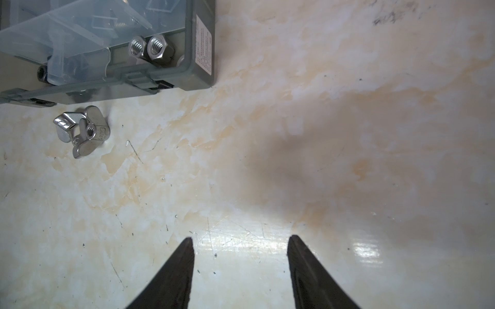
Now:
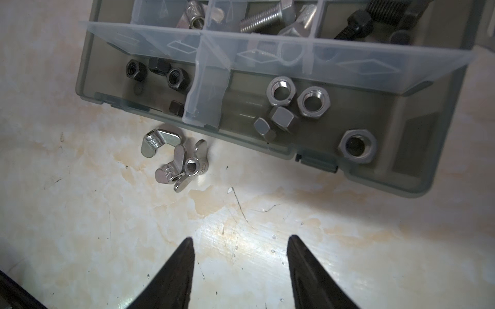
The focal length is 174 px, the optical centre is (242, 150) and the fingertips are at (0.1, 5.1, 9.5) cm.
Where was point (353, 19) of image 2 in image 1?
out of view
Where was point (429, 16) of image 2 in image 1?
out of view
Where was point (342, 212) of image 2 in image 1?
[200, 125]
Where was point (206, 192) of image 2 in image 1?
[112, 152]
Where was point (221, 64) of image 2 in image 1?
[95, 43]
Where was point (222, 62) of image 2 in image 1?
[92, 40]
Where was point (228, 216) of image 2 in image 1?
[129, 165]
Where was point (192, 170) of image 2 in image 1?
[91, 134]
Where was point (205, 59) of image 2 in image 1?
[62, 35]
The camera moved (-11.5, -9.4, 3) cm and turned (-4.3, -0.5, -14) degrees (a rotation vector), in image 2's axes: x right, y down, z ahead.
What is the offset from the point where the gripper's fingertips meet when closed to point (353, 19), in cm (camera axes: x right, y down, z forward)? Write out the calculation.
Same point in image 1: out of view, so can't triangulate
Depth by eye ≈ 12.9 cm
Right of the camera ≈ 8.2 cm
Down from the camera ≈ -9.1 cm
From the fingertips = (right, down, depth) - fingertips = (8.2, -9.1, 12.9) - (0.1, 5.1, 9.5) = (8.1, -14.2, 3.4) cm
Between the fingers? no
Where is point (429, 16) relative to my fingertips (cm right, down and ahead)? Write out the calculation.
Same point in image 1: out of view, so can't triangulate
Depth by eye ≈ 12.3 cm
Right of the camera ≈ 13.3 cm
Down from the camera ≈ -8.9 cm
From the fingertips = (right, down, depth) - fingertips = (13.3, -8.9, 12.3) - (0.1, 5.1, 9.5) = (13.2, -14.0, 2.8) cm
Between the fingers? no
